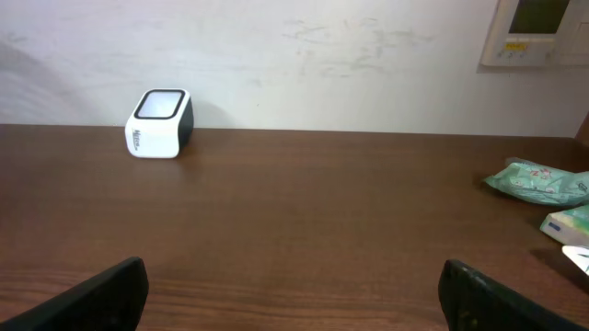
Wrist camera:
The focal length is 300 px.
gripper approach offset of the teal packet @ (545, 185): 271 mm
TCP lateral offset to the teal packet @ (545, 185): 329 mm to the right
